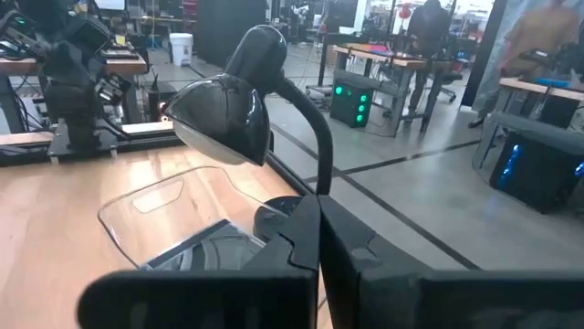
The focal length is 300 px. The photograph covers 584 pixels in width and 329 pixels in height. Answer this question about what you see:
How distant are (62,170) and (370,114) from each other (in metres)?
4.073

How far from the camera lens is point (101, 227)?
44.6cm

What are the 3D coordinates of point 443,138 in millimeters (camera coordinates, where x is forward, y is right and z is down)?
(3730, 1941, -310)

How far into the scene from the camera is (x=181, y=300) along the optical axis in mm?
34

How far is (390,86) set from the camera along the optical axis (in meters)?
3.479

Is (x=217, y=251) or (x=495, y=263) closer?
(x=217, y=251)

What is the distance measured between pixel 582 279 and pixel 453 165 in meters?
3.399

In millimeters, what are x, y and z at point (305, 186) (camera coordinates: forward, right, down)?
(586, 28, 47)

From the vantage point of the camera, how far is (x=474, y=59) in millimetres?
4260

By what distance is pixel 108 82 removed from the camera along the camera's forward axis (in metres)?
0.537

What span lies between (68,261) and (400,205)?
2195 mm

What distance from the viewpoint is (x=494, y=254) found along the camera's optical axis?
184.3 centimetres

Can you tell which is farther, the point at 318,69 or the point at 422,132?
the point at 318,69

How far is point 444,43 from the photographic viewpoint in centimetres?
357.0

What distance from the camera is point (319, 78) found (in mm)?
4735

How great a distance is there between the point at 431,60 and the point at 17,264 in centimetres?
393.8

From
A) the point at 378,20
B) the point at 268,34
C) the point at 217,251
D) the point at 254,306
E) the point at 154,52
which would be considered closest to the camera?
the point at 254,306
